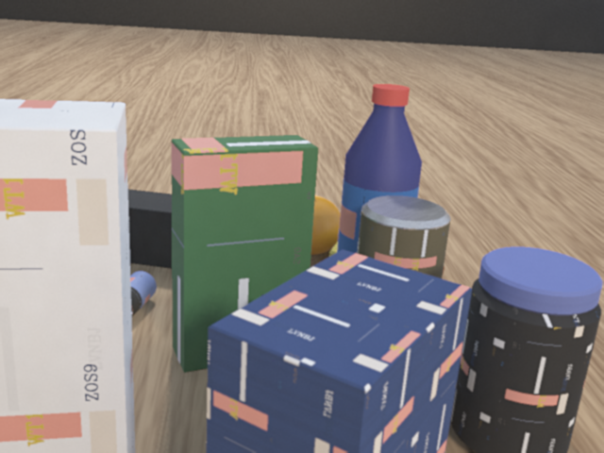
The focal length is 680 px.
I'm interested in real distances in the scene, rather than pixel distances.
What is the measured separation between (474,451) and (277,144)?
0.241 m

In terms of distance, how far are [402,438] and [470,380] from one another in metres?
0.182

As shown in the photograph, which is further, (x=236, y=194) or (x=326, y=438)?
(x=236, y=194)

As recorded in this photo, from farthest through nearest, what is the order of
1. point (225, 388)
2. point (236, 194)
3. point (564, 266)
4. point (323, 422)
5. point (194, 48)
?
point (194, 48) > point (236, 194) > point (564, 266) > point (225, 388) > point (323, 422)

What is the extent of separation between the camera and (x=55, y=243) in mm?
296

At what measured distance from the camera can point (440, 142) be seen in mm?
1274

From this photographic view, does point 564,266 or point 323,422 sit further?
point 564,266

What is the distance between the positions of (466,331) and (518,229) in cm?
44.8

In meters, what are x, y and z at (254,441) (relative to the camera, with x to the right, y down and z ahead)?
(-0.017, 0.077, 0.245)

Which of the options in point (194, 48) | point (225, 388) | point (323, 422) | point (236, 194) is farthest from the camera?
point (194, 48)

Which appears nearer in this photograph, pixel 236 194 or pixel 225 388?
pixel 225 388

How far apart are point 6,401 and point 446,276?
475 millimetres

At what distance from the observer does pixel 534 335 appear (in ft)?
1.271

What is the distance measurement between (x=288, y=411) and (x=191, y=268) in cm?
25.5

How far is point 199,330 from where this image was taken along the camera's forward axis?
1.621ft

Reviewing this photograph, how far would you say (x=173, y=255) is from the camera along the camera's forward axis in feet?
1.648

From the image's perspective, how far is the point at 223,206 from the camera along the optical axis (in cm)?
46.7

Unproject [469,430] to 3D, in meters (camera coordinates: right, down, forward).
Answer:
(0.106, 0.129, 0.430)

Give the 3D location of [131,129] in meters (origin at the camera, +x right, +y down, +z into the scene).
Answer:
(-0.303, -0.172, 1.213)

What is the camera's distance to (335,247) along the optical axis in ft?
2.213

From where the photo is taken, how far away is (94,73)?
1.782m

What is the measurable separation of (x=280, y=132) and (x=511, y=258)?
34.64 inches

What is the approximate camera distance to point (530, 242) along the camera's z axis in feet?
2.641
